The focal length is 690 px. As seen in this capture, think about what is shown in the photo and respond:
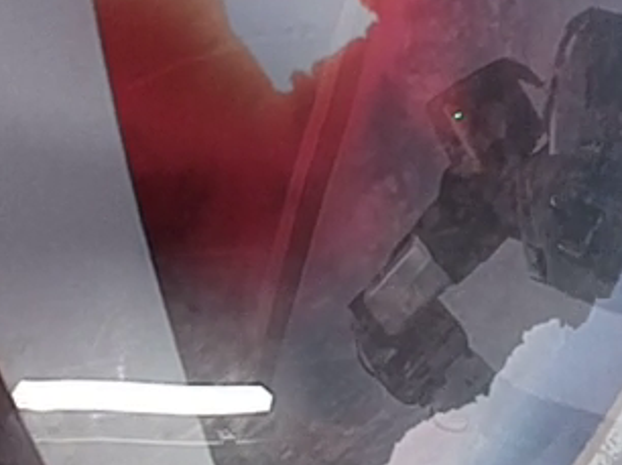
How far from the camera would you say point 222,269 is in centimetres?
10.1

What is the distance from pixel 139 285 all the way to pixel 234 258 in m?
0.016

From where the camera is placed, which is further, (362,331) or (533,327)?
(533,327)

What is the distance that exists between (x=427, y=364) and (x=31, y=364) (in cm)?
8.2

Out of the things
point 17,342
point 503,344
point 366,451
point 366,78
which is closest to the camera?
point 17,342

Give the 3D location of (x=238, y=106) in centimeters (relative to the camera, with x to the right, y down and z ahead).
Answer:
(-1.0, -1.8, 9.6)

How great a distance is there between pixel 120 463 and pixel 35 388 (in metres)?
0.020

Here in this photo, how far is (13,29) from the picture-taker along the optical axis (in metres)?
0.073

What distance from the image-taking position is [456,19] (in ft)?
0.384

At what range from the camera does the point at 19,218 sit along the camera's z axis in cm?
8.0

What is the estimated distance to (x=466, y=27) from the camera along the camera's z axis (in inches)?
4.70

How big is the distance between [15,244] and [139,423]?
34 millimetres

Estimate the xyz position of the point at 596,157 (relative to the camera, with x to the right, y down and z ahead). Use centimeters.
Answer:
(7.1, -1.9, 16.2)

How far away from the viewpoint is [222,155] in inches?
3.78

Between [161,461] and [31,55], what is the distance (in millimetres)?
64

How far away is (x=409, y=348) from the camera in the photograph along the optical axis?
0.135m

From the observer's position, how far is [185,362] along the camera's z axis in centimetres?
10.2

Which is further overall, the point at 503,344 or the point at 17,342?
the point at 503,344

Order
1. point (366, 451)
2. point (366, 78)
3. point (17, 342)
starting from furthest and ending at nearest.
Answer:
point (366, 451)
point (366, 78)
point (17, 342)

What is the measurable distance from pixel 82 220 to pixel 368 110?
0.050m

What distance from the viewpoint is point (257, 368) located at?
111mm

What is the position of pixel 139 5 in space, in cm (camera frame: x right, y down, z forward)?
(-2.2, -2.8, 8.2)

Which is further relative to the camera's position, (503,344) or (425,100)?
(503,344)
